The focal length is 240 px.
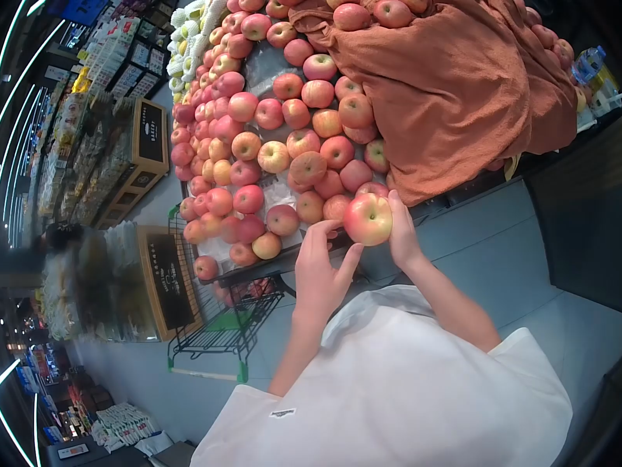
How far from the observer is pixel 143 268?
145.3cm

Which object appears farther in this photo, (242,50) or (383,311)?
(242,50)

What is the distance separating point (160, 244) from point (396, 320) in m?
1.856

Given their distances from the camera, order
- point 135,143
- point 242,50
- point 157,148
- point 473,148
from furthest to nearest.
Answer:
point 157,148, point 135,143, point 242,50, point 473,148

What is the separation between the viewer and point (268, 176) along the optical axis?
623mm

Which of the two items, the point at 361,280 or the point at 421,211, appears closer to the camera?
the point at 421,211

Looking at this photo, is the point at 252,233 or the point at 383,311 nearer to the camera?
the point at 383,311

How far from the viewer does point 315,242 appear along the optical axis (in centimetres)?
33.9

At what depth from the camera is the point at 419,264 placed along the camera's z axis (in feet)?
1.097

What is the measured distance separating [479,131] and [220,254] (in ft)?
2.480

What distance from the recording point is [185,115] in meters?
0.665

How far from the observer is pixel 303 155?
49.0cm

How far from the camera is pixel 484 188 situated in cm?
52.1

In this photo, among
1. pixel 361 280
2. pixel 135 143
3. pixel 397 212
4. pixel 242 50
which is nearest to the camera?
pixel 397 212

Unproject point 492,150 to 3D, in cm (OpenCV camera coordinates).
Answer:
(35.7, -16.0, 34.4)

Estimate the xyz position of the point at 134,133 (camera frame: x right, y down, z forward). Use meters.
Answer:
(-1.639, -0.943, 1.634)

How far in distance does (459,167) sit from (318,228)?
0.321 meters

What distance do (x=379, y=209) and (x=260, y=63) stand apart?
51.4cm

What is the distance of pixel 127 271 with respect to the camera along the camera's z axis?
4.498 feet

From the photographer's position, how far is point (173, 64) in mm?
672

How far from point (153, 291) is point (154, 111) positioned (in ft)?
6.054

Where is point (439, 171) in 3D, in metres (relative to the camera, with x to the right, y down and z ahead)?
(0.264, -0.126, 0.427)

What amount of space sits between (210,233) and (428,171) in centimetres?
58.6
